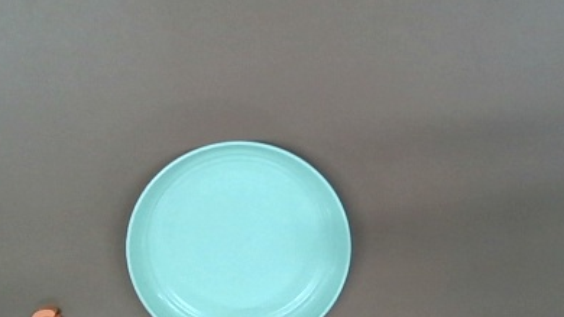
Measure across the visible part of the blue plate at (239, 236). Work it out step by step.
Actual span ~ 19.9 cm
Edges: (126, 247), (350, 247)
Apparent span = 350 - 126 = 224 px
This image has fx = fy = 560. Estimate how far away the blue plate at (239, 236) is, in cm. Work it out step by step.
Depth = focal length * actual span / apparent span = 560 * 19.9 / 224 = 49.8 cm
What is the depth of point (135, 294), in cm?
52.9
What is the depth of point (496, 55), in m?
0.495
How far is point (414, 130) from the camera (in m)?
0.506
